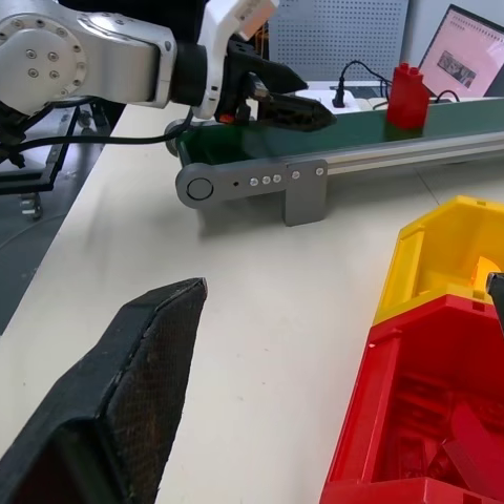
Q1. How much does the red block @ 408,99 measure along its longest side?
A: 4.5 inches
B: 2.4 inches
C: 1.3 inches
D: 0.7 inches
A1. B: 2.4 inches

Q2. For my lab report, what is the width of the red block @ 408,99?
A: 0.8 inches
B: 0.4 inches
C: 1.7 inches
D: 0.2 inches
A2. C: 1.7 inches

